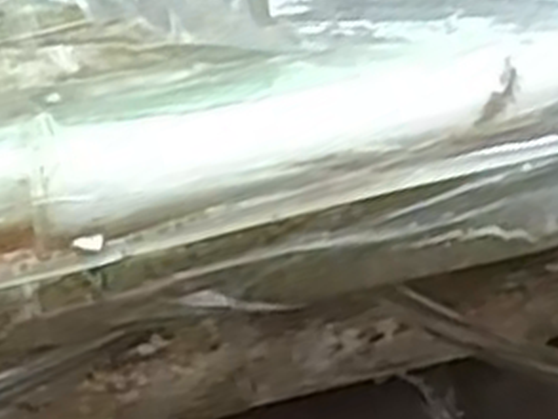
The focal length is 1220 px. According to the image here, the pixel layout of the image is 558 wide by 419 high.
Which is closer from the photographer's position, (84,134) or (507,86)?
(84,134)

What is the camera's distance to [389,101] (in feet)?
0.733

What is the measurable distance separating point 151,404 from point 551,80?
0.421 feet

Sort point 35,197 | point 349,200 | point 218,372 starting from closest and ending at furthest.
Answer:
point 35,197, point 349,200, point 218,372

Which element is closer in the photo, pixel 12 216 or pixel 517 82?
pixel 12 216

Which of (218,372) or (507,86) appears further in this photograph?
(218,372)

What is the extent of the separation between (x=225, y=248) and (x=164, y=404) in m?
0.094

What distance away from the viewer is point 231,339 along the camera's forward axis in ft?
1.015

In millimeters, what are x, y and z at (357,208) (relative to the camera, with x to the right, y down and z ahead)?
(14, 0, 223)

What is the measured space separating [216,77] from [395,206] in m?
0.041

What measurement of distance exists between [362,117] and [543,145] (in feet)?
0.119

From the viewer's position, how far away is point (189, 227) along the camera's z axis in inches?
8.34

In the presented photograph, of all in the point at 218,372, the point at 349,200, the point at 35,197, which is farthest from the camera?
the point at 218,372

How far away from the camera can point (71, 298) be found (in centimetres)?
20.9

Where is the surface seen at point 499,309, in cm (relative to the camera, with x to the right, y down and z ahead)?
(5.8, 2.6, 32.6)

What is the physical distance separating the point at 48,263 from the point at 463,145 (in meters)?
0.079

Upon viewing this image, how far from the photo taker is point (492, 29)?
230 millimetres

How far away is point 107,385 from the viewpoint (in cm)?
29.8

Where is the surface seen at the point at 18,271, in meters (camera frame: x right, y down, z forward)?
(-0.044, 0.011, 0.204)

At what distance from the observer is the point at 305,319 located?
0.316 meters

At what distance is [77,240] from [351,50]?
6.3cm

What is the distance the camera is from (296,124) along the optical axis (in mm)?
219

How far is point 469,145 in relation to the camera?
227mm
